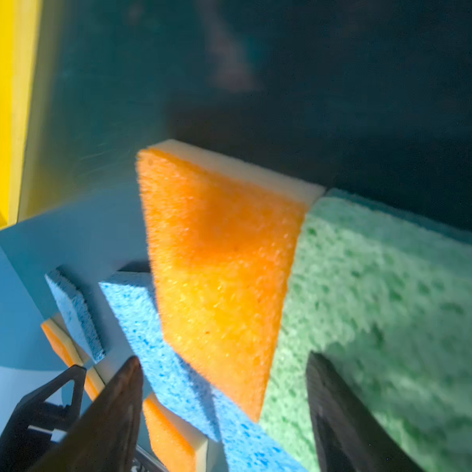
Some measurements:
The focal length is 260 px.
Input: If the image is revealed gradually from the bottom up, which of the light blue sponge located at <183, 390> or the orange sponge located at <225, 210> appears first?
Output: the light blue sponge
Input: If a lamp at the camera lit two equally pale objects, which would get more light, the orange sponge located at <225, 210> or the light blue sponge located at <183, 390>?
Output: the orange sponge
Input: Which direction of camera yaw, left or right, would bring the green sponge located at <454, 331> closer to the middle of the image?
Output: right
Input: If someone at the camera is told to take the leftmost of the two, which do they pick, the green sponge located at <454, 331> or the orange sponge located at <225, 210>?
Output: the orange sponge
